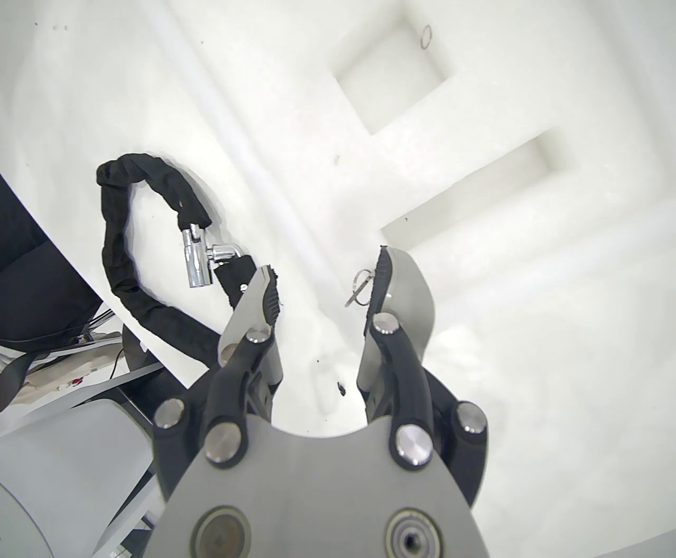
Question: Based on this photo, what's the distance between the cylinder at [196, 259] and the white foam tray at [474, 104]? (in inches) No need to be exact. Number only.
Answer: 9

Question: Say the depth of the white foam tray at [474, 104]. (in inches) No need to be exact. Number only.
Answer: 5

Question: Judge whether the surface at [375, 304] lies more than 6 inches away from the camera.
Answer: No

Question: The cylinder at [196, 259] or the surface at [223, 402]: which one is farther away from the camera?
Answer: cylinder at [196, 259]

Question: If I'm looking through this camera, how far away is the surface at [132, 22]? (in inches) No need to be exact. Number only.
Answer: 8

